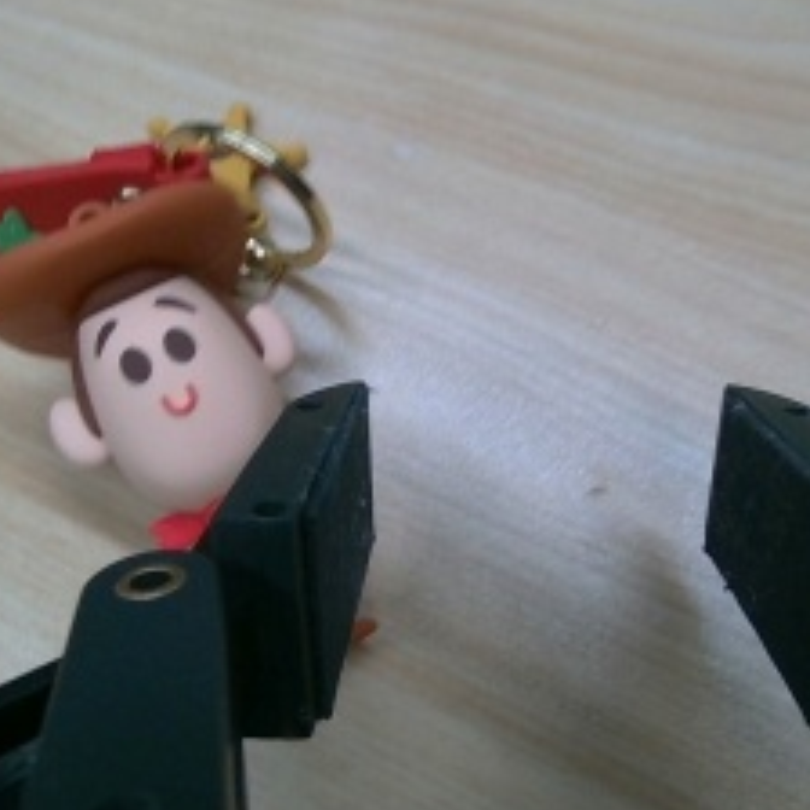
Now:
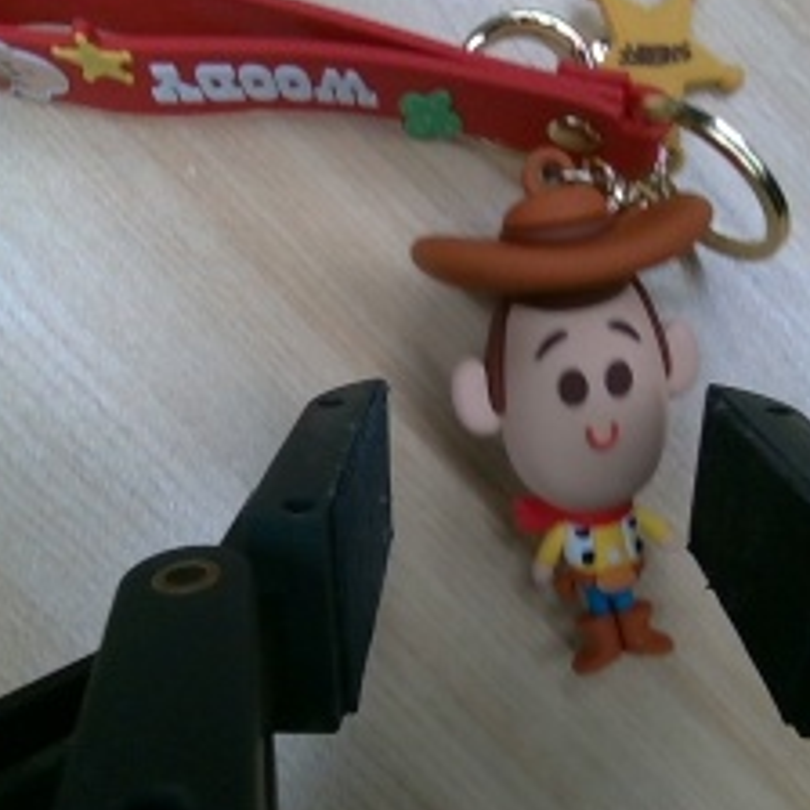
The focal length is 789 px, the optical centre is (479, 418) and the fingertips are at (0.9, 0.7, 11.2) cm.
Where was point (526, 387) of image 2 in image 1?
[99, 387]
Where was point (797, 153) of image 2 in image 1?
[377, 190]
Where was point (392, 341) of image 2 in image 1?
[31, 443]
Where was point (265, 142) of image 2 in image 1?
out of view
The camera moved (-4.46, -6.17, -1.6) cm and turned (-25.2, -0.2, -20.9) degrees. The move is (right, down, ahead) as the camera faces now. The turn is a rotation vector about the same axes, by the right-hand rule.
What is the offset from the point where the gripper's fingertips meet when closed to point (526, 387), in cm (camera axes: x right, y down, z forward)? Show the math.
Match in image 1: (99, 387)
Lens distortion: small
With the camera's turn undone = (99, 387) rotated by (25.2, 0.2, 20.9) degrees = (150, -151)
Disparity in y = -151 - 387 = -538 px
Pixels from centre = -151 - 418 = -569 px
Depth = (focal length * move down - pixels from centre * move ahead) / disparity = (789 * (-6.17) - (-569) * (-1.6)) / (-538) = (-4868.13 - 910.4) / (-538) = -5778.53 / (-538) = 10.7 cm
Right of the camera = (x - centre x) * depth / focal length = (526 - 479) * 10.7 / 789 = 0.6 cm
Down from the camera = (y - centre y) * depth / focal length = (387 - 418) * 10.7 / 789 = -0.4 cm
From the fingertips = (right, down, depth) - fingertips = (0.6, -0.4, 10.7) - (0.9, 0.7, 11.2) = (-0.3, -1.1, -0.5) cm
Between the fingers? maybe
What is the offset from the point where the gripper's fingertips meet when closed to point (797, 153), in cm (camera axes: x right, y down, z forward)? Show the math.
Match in image 1: (377, 190)
Lens distortion: small
With the camera's turn undone = (377, 190) rotated by (25.2, 0.2, 20.9) degrees = (540, -297)
Disparity in y = -297 - 153 = -450 px
Pixels from centre = -297 - 418 = -715 px
Depth = (focal length * move down - pixels from centre * move ahead) / disparity = (789 * (-6.17) - (-715) * (-1.6)) / (-450) = (-4868.13 - 1144) / (-450) = -6012.13 / (-450) = 13.4 cm
Right of the camera = (x - centre x) * depth / focal length = (797 - 479) * 13.4 / 789 = 5.4 cm
Down from the camera = (y - centre y) * depth / focal length = (153 - 418) * 13.4 / 789 = -4.5 cm
From the fingertips = (right, down, depth) - fingertips = (5.4, -4.5, 13.4) - (0.9, 0.7, 11.2) = (4.5, -5.2, 2.2) cm
Between the fingers? no
